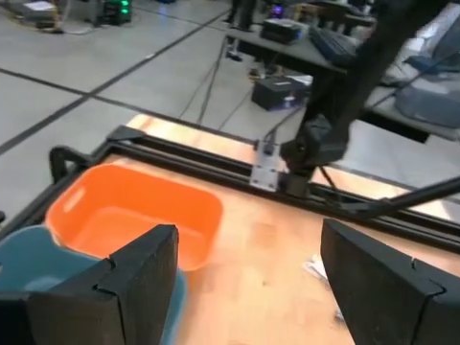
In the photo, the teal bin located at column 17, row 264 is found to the left of the gripper.
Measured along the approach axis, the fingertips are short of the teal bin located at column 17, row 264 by 0.189 m.
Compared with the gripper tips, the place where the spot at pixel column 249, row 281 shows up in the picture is lower.
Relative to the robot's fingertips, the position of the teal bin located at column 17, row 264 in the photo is lower.
